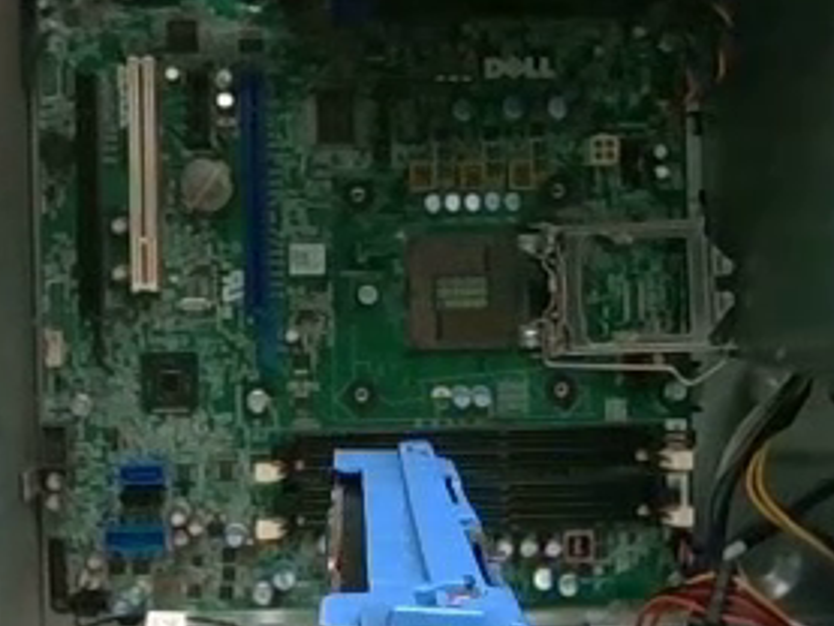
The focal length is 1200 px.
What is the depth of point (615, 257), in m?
0.45
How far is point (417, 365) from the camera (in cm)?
44.8
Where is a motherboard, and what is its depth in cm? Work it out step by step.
Location: (326, 230)
Edges: (39, 294), (710, 289)
Apparent size = √((710 − 39)² + (294 − 289)²) = 671 px
Actual size ≈ 24.7 cm
Distance from the camera = focal length × actual size ÷ apparent size = 1200 × 24.7 ÷ 671 = 44.2 cm
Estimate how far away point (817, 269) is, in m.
0.35
